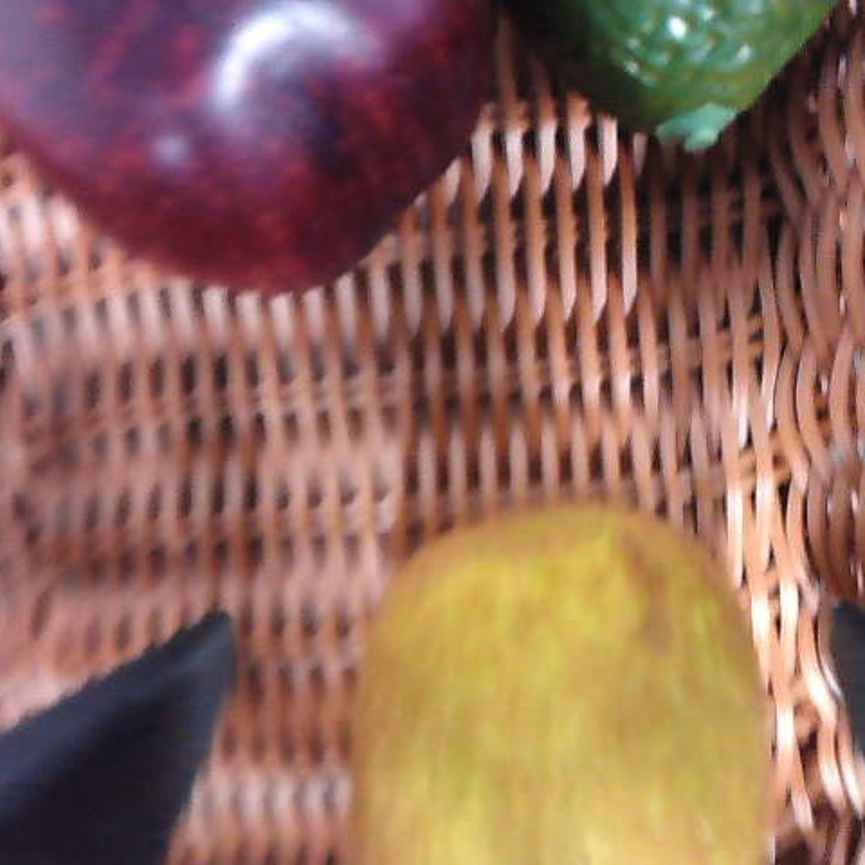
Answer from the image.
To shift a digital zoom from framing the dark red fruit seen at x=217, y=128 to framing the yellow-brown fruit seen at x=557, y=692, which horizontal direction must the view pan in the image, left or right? Right
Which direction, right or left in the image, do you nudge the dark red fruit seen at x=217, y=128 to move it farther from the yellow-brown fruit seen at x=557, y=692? Left
